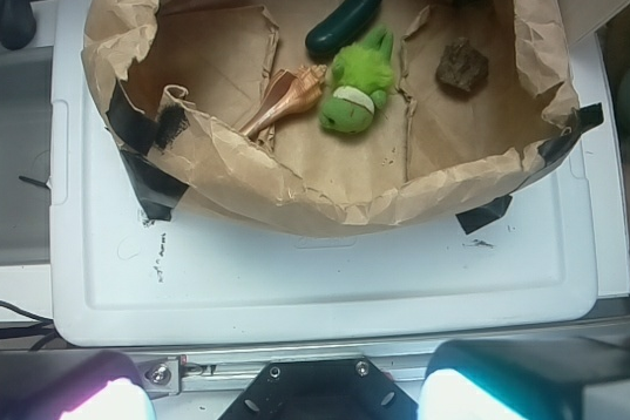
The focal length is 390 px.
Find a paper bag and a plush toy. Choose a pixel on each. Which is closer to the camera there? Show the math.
Paper bag: at (190, 32), depth ≈ 29.1 cm
Plush toy: at (363, 70), depth ≈ 26.2 cm
Compare the depths: 26.2 < 29.1
Answer: plush toy
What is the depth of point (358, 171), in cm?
28.4
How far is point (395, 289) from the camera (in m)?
0.277
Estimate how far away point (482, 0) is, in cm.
27.0
